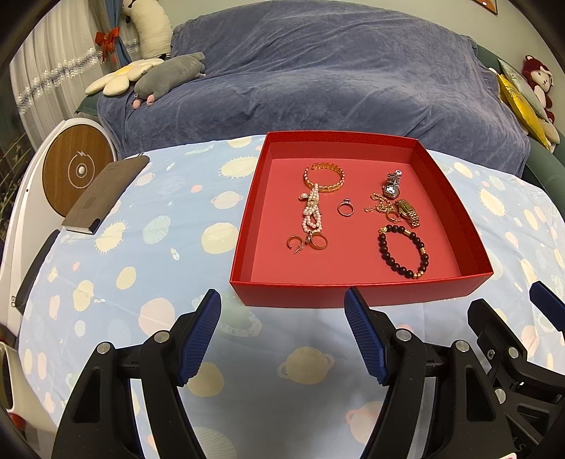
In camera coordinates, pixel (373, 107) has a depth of 63.4 centimeters.
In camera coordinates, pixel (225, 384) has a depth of 14.8 centimeters.
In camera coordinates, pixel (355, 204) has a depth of 26.1 centimeters.
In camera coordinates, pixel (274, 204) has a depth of 27.0 centimeters.
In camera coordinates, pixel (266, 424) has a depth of 12.5 centimeters.
